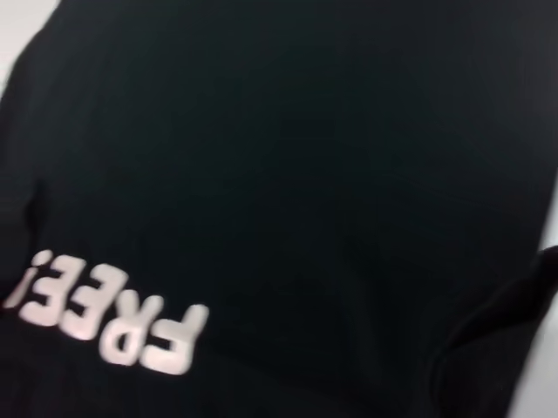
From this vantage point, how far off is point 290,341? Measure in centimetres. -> 31.5
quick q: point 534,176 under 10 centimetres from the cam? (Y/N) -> N.
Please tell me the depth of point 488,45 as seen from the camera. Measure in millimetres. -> 372
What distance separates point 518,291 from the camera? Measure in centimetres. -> 28.3
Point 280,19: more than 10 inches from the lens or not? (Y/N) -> Y.
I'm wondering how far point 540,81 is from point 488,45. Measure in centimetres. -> 4.8
